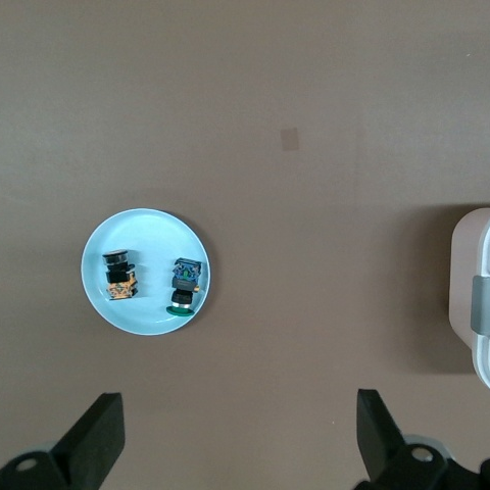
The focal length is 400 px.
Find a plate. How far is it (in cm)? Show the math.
Pixel: (156, 239)
Endpoints: (81, 271), (209, 271)
Apparent size = 209 - 81 = 128 px
Actual size ~ 18.4 cm
Depth = focal length * actual size / apparent size = 400 * 18.4 / 128 = 57.5 cm
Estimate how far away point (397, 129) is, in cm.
54.0
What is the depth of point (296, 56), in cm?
52.8
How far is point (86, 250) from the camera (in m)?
0.557
